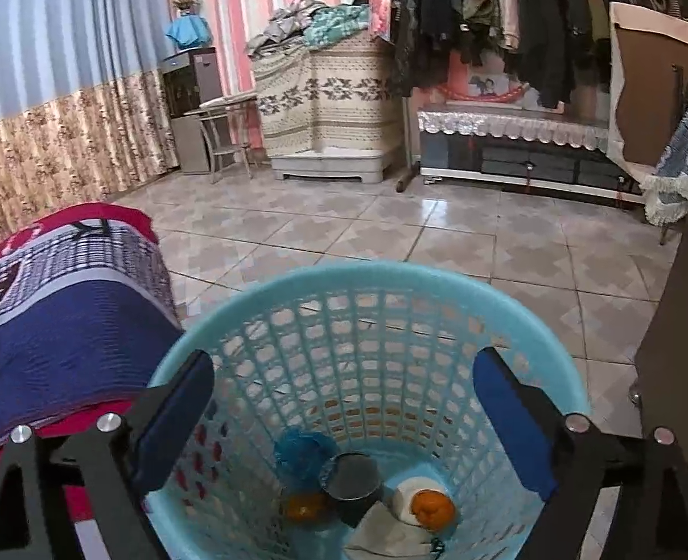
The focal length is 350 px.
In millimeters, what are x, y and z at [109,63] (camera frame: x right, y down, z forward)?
(-1811, -1611, 1850)

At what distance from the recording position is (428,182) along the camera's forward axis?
1.824m

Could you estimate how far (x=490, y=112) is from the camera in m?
1.524

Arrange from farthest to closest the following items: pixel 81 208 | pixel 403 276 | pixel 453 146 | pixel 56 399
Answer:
pixel 453 146, pixel 81 208, pixel 403 276, pixel 56 399

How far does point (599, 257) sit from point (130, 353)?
4.672 feet

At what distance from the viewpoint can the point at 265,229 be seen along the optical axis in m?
1.530

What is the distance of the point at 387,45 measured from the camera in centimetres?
149.1

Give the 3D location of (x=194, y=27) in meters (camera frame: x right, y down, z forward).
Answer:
(-1.169, -1.931, 2.020)

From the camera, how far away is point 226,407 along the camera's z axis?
24.4 centimetres

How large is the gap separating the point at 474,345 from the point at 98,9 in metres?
3.134

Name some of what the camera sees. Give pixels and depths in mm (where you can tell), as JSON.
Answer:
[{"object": "low TV stand", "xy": [511, 144], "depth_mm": 1516}, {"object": "clothes rack", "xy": [539, 9], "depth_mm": 986}, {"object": "light blue plastic basket", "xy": [539, 379]}, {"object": "blue wad", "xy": [303, 450], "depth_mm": 296}, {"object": "dark cup", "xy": [352, 481], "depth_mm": 280}, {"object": "covered chest", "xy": [329, 105], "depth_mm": 1697}]

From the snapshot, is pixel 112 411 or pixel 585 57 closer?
pixel 112 411

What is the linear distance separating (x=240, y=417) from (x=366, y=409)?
138 millimetres

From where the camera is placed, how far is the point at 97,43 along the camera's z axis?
5.525 ft

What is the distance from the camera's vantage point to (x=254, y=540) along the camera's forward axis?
0.206 metres

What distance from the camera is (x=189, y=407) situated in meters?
0.091

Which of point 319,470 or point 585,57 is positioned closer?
point 319,470

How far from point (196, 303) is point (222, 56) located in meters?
2.218
